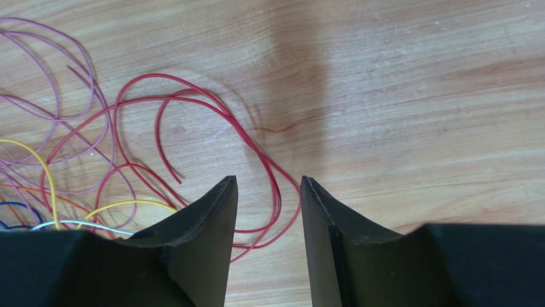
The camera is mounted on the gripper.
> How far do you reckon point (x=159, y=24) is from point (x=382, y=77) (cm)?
11.8 cm.
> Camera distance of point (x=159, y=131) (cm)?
16.6 cm.
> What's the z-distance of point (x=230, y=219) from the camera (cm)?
12.4 cm.
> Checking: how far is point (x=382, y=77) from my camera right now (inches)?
5.6 in.
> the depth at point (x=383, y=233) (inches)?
2.9 in.
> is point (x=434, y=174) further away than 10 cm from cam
Yes.
